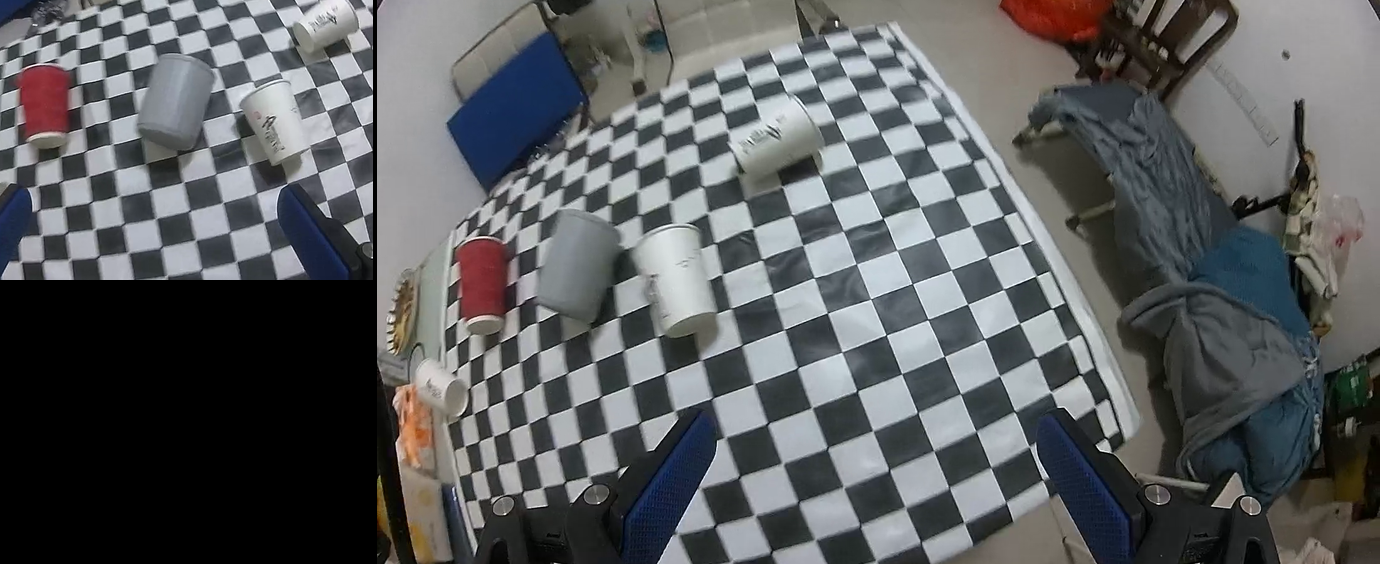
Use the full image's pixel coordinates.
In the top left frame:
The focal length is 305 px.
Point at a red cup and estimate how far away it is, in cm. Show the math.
Pixel: (44, 104)
Edges: (43, 63), (46, 149)
Apparent size = sqrt((46 - 43)^2 + (149 - 63)^2) = 86 px
Real size: about 12.6 cm
Depth = focal length * real size / apparent size = 305 * 12.6 / 86 = 44.7 cm
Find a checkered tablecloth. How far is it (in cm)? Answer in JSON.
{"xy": [151, 256], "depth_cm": 35.1}
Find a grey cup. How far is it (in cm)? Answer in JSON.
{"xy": [174, 106], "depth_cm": 35.7}
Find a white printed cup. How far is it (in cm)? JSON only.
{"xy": [274, 122], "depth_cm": 33.1}
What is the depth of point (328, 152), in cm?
35.2
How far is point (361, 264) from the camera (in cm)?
6.3
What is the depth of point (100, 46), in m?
0.530
